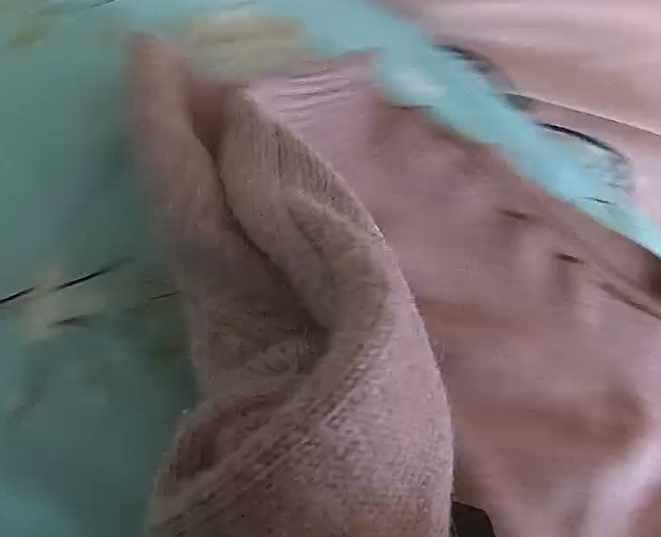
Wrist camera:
Report the depth value at the surface at <553, 377>.
24cm.

Estimate depth: the surface at <532, 332>.
25cm.

Seen from the camera, which is farther off, the surface at <542, 310> or the surface at <175, 527>?
The surface at <542, 310>.

How far is the surface at <175, 527> from the surface at <532, 332>?
22cm.

